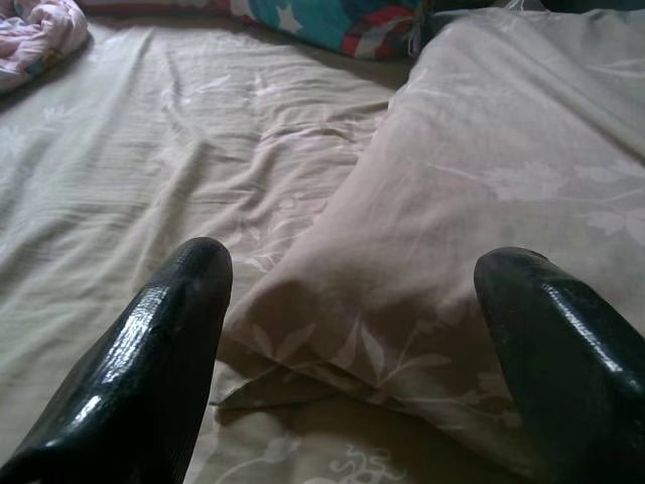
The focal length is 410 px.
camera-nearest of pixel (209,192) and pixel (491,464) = pixel (491,464)
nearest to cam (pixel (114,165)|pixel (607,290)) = pixel (607,290)
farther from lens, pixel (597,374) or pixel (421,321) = pixel (421,321)
